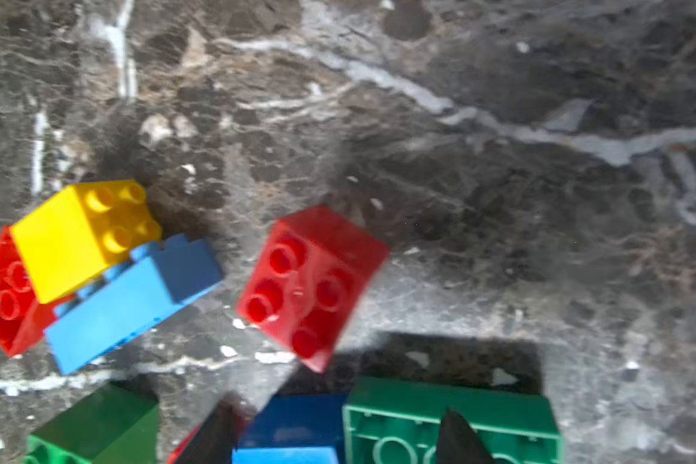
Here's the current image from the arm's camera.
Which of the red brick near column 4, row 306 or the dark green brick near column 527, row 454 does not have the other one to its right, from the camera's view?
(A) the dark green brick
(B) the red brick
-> (A)
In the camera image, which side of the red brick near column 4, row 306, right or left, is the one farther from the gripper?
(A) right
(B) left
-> (B)
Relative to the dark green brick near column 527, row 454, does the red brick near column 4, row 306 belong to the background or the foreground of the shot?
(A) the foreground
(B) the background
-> (B)
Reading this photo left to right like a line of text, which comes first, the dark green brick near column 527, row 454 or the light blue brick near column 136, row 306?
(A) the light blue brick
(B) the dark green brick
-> (A)
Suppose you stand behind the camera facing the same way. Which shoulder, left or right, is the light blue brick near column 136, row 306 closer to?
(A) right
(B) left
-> (B)
